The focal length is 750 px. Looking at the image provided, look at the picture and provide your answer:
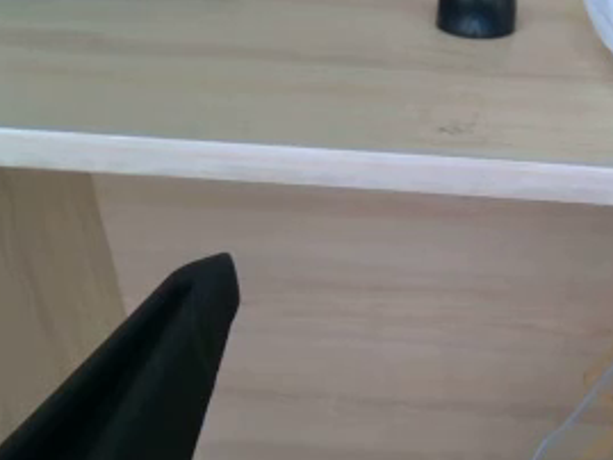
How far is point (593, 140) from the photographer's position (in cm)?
34.3

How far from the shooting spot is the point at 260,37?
47.8 centimetres

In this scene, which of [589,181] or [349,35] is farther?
[349,35]

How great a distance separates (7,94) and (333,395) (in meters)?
0.724

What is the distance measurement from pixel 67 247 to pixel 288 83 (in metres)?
0.523

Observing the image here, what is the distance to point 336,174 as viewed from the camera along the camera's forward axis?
1.144 feet

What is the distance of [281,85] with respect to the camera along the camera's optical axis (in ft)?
1.359

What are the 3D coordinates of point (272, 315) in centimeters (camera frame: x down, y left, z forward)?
(11.3, 4.2, 98.6)

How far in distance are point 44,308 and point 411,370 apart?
1.455ft

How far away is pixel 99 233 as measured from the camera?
0.940 m

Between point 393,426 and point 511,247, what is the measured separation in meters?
0.355

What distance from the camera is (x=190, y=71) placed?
0.434 meters

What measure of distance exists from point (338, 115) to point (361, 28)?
134mm

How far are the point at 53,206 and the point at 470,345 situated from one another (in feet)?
1.658

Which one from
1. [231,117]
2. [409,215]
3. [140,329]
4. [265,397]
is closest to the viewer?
[140,329]

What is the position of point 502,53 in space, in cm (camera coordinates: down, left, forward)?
(-10.6, -11.7, 44.9)

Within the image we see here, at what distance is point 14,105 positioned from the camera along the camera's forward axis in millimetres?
400

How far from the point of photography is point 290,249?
0.923m

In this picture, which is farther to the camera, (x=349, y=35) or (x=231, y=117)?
(x=349, y=35)

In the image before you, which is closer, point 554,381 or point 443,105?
point 443,105

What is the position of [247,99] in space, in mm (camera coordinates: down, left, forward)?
(-64, 28, 400)

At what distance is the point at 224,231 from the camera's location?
0.925 m

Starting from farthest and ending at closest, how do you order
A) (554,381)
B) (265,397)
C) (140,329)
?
(265,397), (554,381), (140,329)
